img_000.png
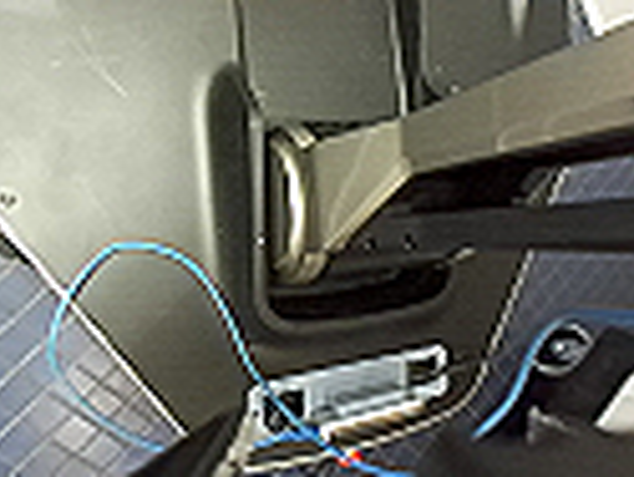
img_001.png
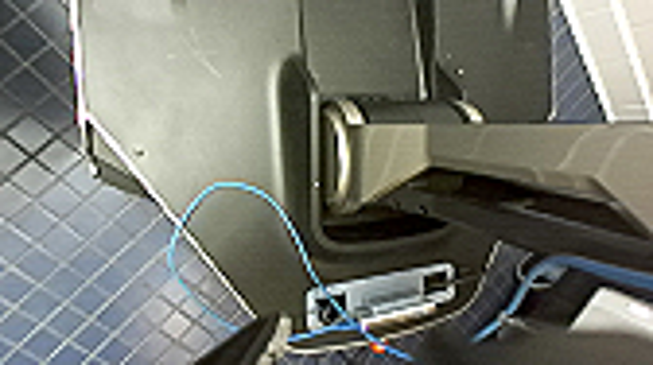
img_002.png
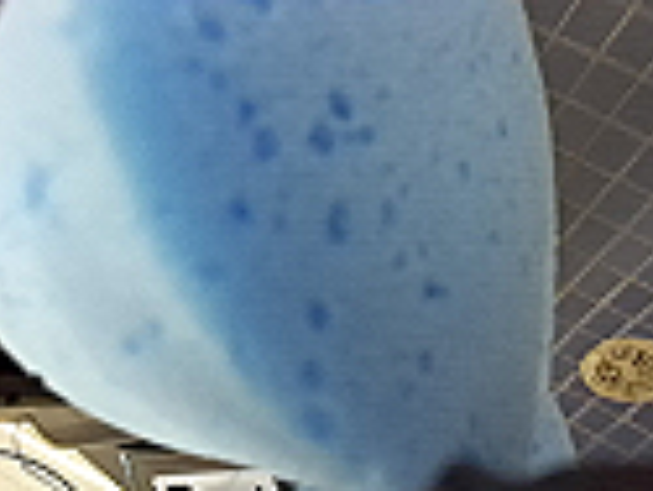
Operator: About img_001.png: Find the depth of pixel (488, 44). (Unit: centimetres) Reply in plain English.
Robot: Estimated at 48.9 cm.
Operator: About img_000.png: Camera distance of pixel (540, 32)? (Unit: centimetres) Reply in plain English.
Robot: Depth: 52.5 cm.
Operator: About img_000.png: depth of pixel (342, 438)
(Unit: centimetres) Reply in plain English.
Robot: 42.8 cm, roughly.
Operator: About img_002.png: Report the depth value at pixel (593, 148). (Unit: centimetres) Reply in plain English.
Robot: Approximately 56.9 cm.
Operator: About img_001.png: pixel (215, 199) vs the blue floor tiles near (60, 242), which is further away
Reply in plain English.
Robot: The blue floor tiles near (60, 242) is the more distant one.
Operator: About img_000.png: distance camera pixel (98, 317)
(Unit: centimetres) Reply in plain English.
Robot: Close to 33.4 cm.
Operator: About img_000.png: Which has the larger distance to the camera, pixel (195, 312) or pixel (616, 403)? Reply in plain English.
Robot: Farther: pixel (616, 403)
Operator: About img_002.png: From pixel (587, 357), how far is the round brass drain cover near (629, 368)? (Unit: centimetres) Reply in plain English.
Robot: It comes to 6.2 cm.
